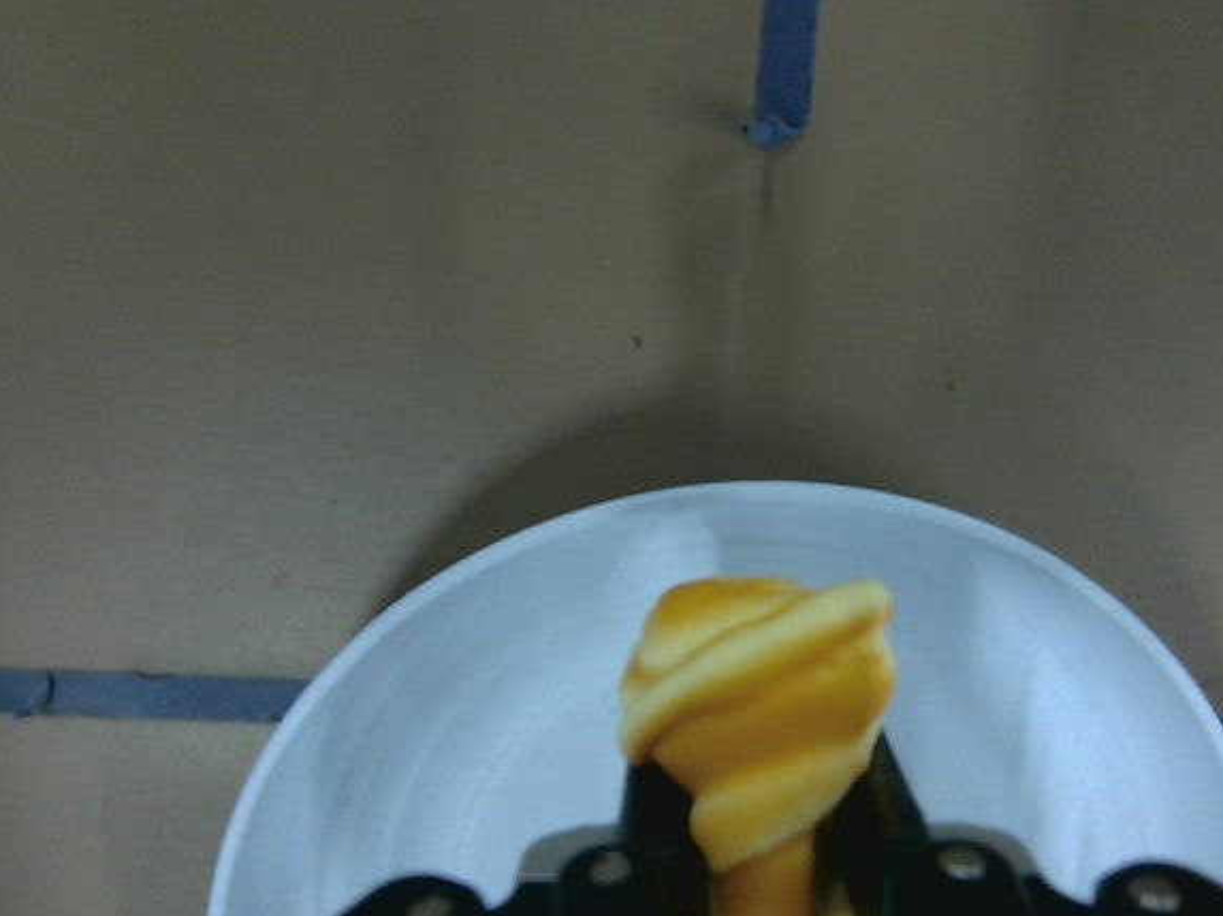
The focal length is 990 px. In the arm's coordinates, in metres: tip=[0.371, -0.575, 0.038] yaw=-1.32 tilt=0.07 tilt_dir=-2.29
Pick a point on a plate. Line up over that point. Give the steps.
Plate: pixel (453, 739)
Going straight down, the gripper lands at: (756, 782)
Gap right in the picture ≈ -0.056 m
Gap up in the picture ≈ -0.009 m (as if seen from straight overhead; perspective puts the point's pixel above the landing spot)
Picture right, in the arm's axes = (cos(yaw), sin(yaw)) = (cos(-1.32), sin(-1.32)) = (0.248, -0.969)
Picture up, in the arm's axes = (-sin(yaw), cos(yaw)) = (0.969, 0.248)
Move = gap right × picture right + gap up × picture up = -0.056 × (0.248, -0.969) + (-0.009) × (0.969, 0.248) = (-0.023, 0.052) m
New position = tip + move = (0.371, -0.575) + (-0.023, 0.052) = (0.348, -0.523) m
Length of the move = √((-0.023)² + 0.052²) = 0.057 m
Already lined up (within 0.02 m)? 0.057 ≥ 0.02, so no
